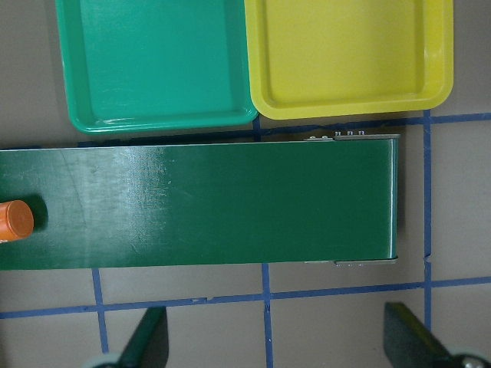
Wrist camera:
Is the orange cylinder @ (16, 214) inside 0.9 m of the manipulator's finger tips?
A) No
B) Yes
B

